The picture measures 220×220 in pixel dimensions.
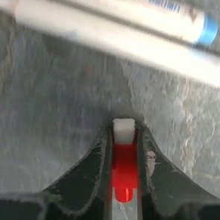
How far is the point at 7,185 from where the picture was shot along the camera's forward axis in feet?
0.555

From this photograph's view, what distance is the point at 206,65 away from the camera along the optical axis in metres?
0.126

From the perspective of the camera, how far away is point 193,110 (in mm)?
145

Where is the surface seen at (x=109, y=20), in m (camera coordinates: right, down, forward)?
(0.000, -0.034, 0.122)

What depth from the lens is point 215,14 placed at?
0.126 metres

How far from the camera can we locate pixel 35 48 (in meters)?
0.137

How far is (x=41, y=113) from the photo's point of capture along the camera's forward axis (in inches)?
5.91

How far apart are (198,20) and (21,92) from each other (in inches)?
3.23

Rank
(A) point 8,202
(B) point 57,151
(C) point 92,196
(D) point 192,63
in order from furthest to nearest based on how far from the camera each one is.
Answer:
(B) point 57,151 → (D) point 192,63 → (C) point 92,196 → (A) point 8,202

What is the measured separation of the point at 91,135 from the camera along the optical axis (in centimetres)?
15.4

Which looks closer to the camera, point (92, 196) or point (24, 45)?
point (92, 196)

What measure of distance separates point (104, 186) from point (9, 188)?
10.4 centimetres

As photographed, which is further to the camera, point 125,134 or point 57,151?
point 57,151

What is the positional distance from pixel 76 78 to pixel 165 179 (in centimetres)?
7.1

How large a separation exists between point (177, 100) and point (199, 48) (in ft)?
0.085

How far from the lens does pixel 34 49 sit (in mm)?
137

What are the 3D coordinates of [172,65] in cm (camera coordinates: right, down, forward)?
(2.5, -1.8, 12.7)

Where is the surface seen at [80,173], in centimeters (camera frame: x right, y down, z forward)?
(-0.8, 1.8, 9.2)

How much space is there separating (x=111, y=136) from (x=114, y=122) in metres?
0.016

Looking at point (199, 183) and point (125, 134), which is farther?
point (199, 183)

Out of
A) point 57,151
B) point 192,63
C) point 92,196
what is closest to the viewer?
point 92,196

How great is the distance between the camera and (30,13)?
122 millimetres

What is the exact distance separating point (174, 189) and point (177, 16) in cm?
6.8
